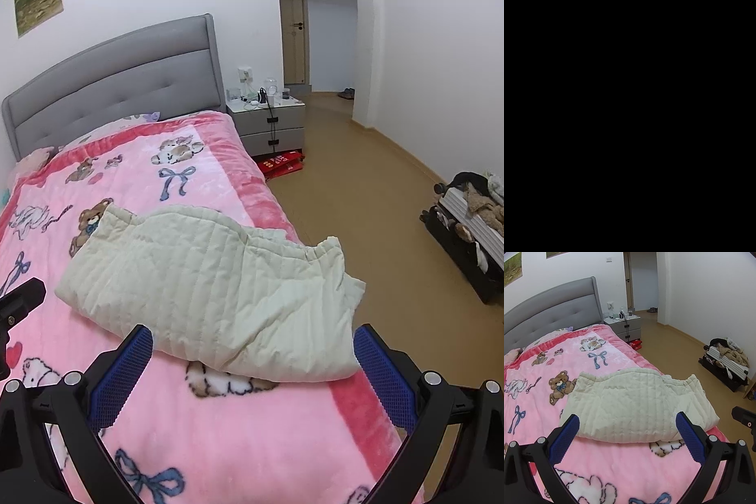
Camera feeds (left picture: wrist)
(1) How wide does the cream quilted garment located at (213, 286) measure, in mm? Reply in plain English.
Solution: Somewhere near 221 mm.
(2) Checking: how far is the pink blanket located at (213, 429) from my camera right now, in mm? Reply in plain English.
Solution: Around 305 mm.
(3) Guess how far the cream quilted garment located at (213, 286) is from the lens. Measure in mm. Reply in plain English.
Solution: About 345 mm.
